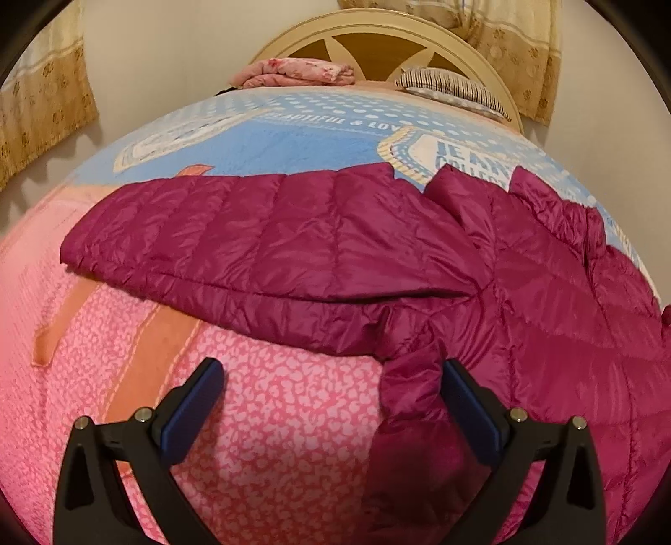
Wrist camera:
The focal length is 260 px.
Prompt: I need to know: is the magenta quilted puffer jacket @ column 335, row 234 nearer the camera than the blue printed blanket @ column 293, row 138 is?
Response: yes

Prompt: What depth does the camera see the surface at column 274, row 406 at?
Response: 0.109 m

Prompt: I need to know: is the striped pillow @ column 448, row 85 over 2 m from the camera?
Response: no

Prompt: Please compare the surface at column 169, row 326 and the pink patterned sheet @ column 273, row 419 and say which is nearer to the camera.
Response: the pink patterned sheet @ column 273, row 419

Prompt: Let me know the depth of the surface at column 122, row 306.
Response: 0.137 m

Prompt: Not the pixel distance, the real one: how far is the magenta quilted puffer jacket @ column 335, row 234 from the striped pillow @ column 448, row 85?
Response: 1.354 m

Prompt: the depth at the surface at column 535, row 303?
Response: 0.131 m

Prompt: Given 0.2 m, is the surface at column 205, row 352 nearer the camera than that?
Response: yes

